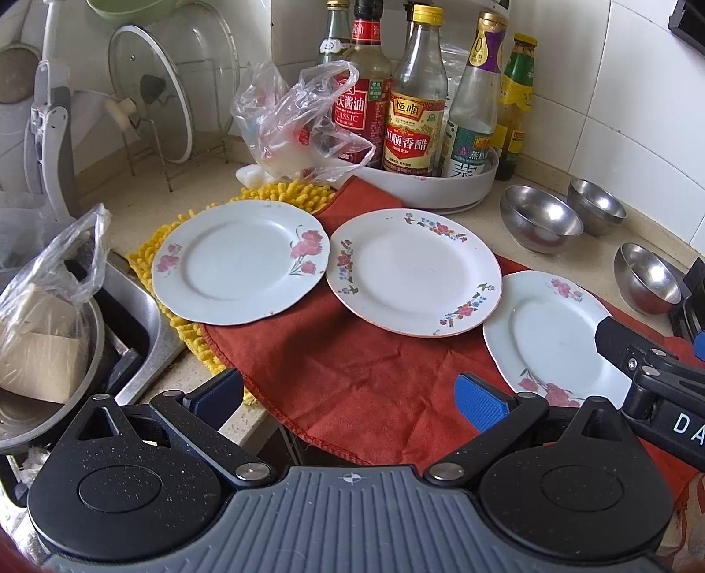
[request] Along the viewing direction, how far away is the surface at (424, 454)?
[reply] About 20.4 centimeters.
[request] In this picture, how far from the camera is the surface at (458, 308)?
[reply] About 27.8 centimeters.
[request] Which one is closer up, the surface at (394, 522) or the surface at (367, 128)?
[reply] The surface at (394, 522).
[request] What depth does the camera see the surface at (155, 176) at?
[reply] About 47.0 centimeters.
[request] Find the depth of the surface at (403, 97).
[reply] About 30.1 centimeters.
[request] If you stretched a string from the surface at (394, 522) straight to the surface at (367, 128), how long would it be?
[reply] About 37.5 centimeters.
